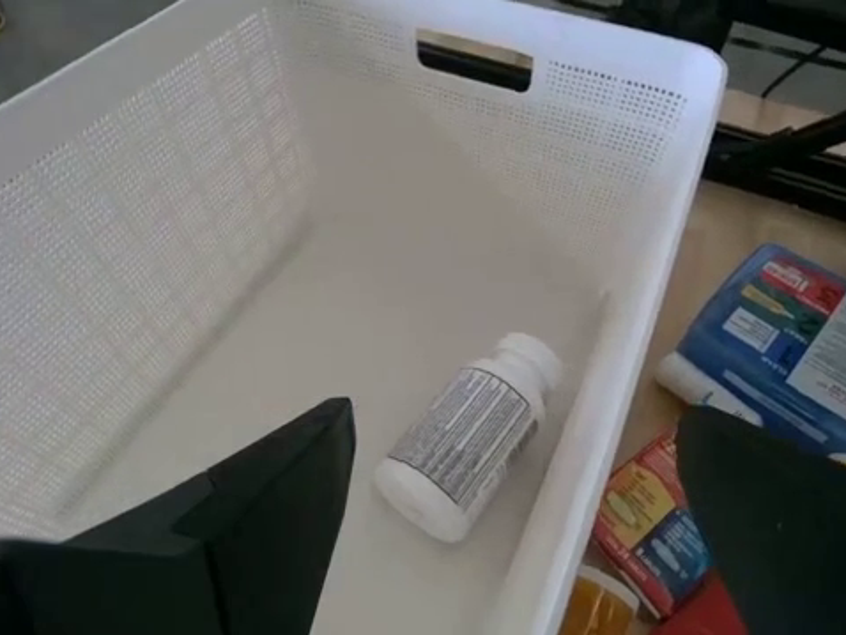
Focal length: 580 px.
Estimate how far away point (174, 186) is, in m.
0.35
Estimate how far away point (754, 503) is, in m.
0.08
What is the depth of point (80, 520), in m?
0.35
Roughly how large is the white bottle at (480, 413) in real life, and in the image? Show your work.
True span ≈ 14.3 cm
Edge pixels: (410, 518), (532, 338)
Span in the image = √((532 - 410)² + (518 - 338)²) = 217 px
